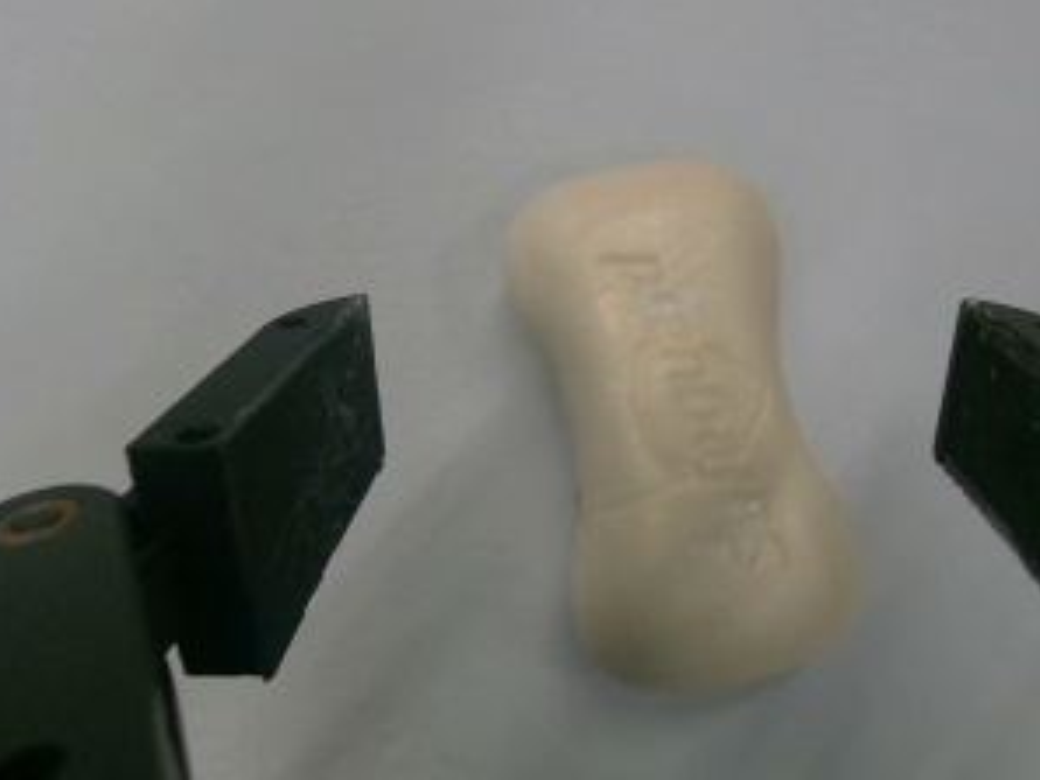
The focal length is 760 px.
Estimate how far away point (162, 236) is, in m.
0.151
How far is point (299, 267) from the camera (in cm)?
15.2
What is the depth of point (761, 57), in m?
0.168
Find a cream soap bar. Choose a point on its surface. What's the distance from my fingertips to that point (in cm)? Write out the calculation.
Where the fingertips would meet: at (646, 327), depth ≈ 10.8 cm
Cream soap bar: at (677, 428), depth ≈ 12.2 cm
Ahead = object depth - fingertip depth = 12.2 - 10.8 = 1.4 cm
Right of the fingertips ≈ 0.6 cm
Down from the fingertips ≈ 1.6 cm
Total distance = √(ahead² + right² + down²) = √(1.4² + 0.6² + 1.6²) = 2.2 cm
